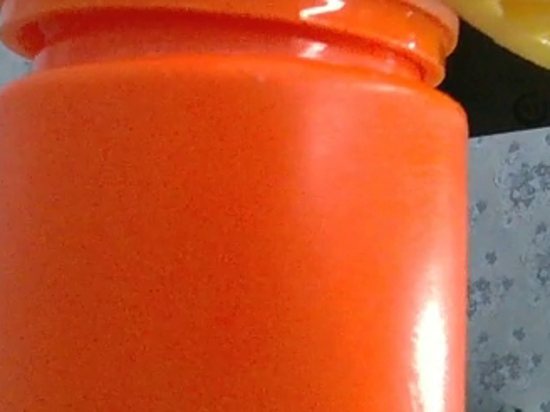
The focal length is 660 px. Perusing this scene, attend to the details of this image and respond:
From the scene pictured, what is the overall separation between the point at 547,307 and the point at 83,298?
70.9 centimetres

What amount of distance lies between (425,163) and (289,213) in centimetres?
1.5

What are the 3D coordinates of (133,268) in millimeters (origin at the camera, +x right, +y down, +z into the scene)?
(-11, 5, 51)

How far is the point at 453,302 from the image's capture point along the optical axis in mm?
64

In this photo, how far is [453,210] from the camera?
6.4 cm

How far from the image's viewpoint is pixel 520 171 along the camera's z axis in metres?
0.664

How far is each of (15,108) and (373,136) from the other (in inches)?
1.22

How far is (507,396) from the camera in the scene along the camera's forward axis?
2.385 feet

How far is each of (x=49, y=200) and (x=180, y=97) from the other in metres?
0.014

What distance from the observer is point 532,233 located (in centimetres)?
67.8

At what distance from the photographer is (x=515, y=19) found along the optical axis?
6.5 cm

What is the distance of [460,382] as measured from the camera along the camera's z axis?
6.5 centimetres

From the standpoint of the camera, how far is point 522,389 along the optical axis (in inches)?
28.43

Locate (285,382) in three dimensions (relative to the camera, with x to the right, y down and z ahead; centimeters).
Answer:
(0.1, 1.4, 5.3)

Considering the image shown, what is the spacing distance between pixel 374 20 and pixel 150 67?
20 millimetres

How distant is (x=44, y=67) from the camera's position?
60 mm

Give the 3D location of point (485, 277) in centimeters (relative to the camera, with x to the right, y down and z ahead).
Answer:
(21.1, 7.2, 69.7)
